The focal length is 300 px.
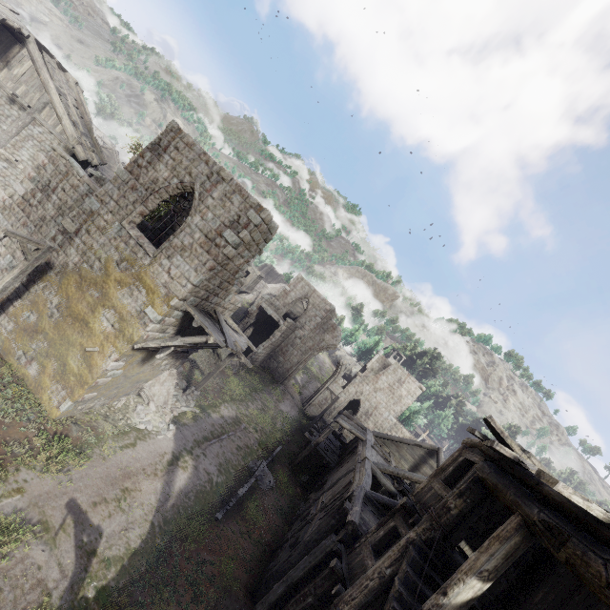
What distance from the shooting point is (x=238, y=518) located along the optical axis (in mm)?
14750

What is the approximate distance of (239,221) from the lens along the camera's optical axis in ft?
39.1

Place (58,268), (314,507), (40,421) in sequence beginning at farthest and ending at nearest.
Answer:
1. (314,507)
2. (58,268)
3. (40,421)

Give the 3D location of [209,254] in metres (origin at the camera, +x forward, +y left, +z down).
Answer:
(11.82, 3.71, -1.94)

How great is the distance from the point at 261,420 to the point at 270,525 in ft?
28.3

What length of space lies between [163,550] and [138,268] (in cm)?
1032

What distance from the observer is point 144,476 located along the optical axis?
12.4 m

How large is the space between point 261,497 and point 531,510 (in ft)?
50.3

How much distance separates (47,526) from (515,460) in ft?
40.0

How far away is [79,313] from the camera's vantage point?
1194 cm

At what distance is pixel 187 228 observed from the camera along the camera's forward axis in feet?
39.6

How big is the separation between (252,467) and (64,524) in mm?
10815

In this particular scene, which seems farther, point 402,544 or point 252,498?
point 252,498

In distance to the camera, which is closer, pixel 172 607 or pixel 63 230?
pixel 172 607

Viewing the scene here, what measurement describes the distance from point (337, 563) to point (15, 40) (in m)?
29.5

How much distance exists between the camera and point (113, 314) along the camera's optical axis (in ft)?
38.7

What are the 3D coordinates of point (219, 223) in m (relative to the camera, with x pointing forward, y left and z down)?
(11.98, 3.35, -3.20)

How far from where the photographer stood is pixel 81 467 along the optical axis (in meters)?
10.8

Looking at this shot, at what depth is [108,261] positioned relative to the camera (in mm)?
12148

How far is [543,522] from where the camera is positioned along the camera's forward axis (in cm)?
500

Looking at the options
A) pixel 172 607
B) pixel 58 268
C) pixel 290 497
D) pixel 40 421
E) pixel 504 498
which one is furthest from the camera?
pixel 290 497

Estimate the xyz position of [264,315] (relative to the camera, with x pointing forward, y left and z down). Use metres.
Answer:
(33.97, 4.51, 1.22)

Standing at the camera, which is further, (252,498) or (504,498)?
(252,498)
